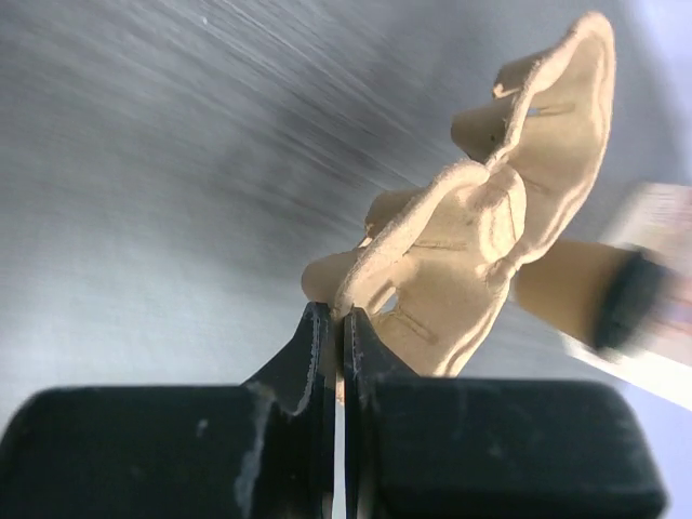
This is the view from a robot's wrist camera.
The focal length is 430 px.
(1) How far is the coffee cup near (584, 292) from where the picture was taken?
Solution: 30.2 centimetres
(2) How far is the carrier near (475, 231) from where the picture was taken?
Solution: 18.2 centimetres
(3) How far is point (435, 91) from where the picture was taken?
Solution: 27.2 centimetres
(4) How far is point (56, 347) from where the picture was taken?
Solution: 17.9 centimetres
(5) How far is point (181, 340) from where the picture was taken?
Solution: 21.3 centimetres
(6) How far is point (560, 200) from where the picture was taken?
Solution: 22.4 centimetres
